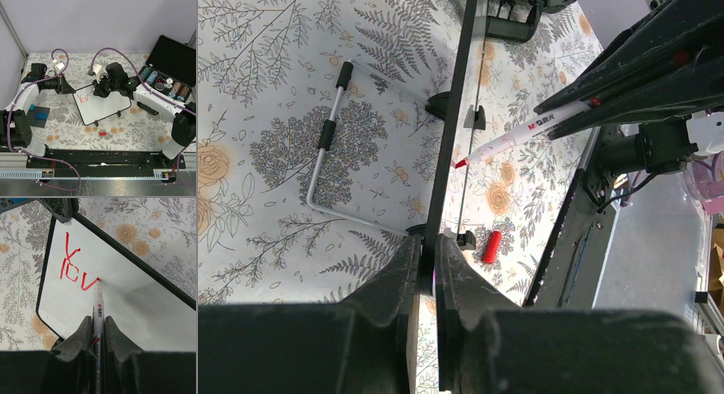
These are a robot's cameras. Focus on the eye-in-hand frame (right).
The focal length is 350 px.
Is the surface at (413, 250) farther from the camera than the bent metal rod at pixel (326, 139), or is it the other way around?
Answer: The bent metal rod at pixel (326, 139)
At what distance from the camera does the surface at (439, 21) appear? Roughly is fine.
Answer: 0.43 m
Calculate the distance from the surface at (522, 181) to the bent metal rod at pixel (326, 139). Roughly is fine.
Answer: 0.28 m
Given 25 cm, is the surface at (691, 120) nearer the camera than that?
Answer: No
